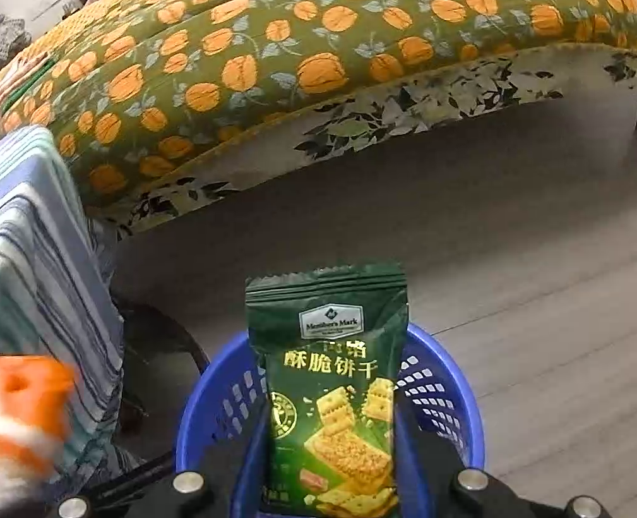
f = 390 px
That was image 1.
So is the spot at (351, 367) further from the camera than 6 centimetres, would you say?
Yes.
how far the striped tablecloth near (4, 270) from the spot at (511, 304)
~62 centimetres.
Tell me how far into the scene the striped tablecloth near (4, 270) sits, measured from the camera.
~19 centimetres.
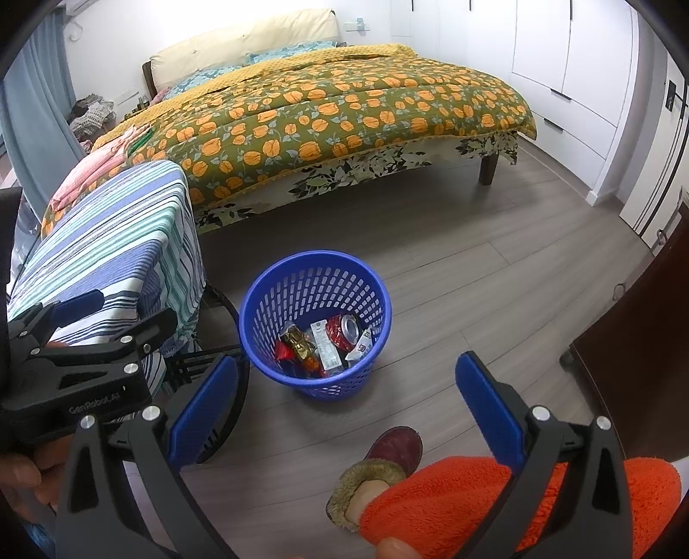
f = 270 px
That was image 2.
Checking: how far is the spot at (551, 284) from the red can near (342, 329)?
~72 centimetres.
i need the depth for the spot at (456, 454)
~47 centimetres.
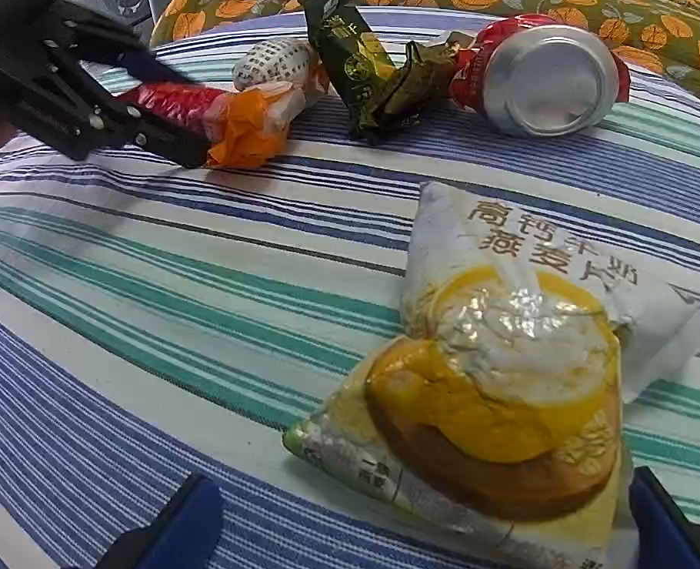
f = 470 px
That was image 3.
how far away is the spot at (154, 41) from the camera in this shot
~50 centimetres.
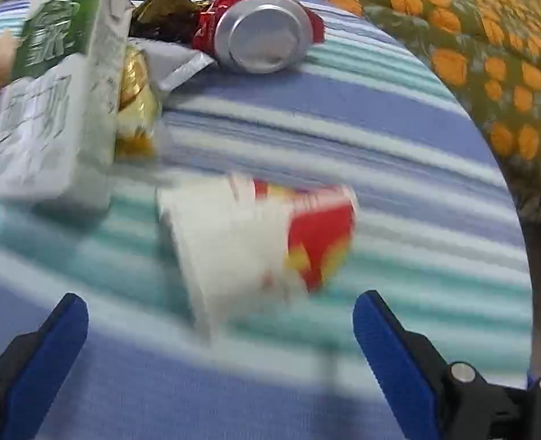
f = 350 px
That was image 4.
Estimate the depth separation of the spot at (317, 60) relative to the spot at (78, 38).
~13 centimetres.
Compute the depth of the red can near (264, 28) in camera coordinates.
~20 centimetres.
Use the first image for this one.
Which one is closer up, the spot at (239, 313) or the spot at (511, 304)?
The spot at (511, 304).
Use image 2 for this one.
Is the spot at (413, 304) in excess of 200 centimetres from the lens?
No.
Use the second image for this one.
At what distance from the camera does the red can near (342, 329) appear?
~56 centimetres.
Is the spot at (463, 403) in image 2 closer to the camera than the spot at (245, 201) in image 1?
Yes.
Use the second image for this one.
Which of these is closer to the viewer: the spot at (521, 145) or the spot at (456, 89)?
The spot at (456, 89).
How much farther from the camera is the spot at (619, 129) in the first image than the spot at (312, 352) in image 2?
16 centimetres.
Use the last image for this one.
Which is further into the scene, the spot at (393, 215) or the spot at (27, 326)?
The spot at (393, 215).
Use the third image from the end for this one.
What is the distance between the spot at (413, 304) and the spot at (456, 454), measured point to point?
~41 centimetres.
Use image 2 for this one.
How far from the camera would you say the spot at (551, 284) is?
~70 centimetres.
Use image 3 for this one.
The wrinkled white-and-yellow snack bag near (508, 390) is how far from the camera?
~8 centimetres.
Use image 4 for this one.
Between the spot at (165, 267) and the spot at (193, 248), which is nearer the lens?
The spot at (193, 248).
